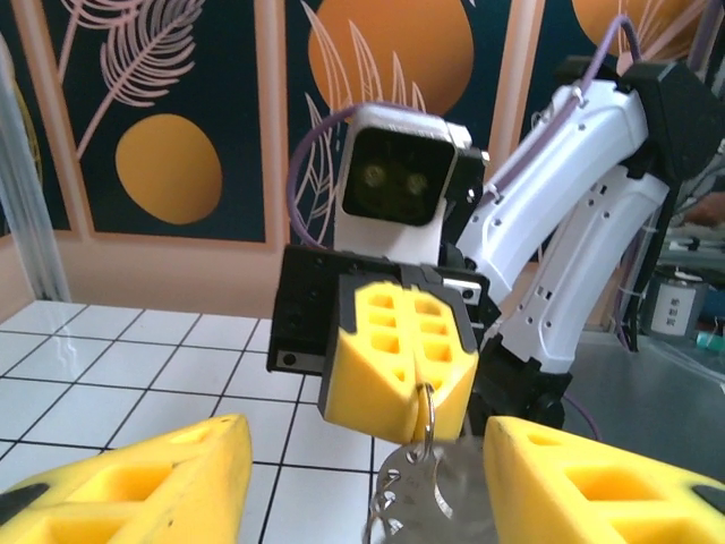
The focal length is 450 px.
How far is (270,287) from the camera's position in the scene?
2.630 ft

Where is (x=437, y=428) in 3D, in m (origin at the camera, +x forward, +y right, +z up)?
(0.136, 0.024, -0.047)

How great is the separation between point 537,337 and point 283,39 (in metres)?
0.53

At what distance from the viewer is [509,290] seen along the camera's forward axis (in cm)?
33.2

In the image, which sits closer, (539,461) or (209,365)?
(539,461)

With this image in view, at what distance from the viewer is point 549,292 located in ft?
1.39

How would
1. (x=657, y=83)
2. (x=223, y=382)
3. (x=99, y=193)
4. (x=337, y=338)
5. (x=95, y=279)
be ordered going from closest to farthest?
(x=337, y=338), (x=657, y=83), (x=223, y=382), (x=99, y=193), (x=95, y=279)

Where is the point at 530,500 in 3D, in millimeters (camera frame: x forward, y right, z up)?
(71, 27, -36)

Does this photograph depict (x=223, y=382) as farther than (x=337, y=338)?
Yes

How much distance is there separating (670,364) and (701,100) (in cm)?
48.9

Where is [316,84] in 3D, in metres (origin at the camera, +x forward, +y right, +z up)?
(0.655, -0.064, 0.279)

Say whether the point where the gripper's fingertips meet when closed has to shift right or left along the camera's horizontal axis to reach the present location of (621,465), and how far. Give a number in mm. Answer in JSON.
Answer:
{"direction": "right", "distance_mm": 40}

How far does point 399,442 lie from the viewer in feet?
0.45

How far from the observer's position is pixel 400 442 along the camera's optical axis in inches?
5.35

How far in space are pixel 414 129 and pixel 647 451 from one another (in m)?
0.55

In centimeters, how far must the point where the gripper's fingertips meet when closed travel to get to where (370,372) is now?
4.7

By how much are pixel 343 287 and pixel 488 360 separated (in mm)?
326

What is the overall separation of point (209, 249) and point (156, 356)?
0.21 metres

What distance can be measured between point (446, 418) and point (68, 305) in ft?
2.69

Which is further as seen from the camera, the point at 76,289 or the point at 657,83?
the point at 76,289

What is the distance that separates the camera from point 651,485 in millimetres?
64

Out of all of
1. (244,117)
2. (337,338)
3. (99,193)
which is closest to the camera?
(337,338)

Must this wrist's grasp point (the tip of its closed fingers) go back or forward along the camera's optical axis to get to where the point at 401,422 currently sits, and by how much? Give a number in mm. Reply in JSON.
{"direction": "forward", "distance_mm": 41}

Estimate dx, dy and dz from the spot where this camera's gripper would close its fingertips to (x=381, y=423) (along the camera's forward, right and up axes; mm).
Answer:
(47, 5, -12)

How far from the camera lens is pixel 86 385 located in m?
0.59

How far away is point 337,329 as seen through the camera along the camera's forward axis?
15.7 cm

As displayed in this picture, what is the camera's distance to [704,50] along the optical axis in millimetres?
571
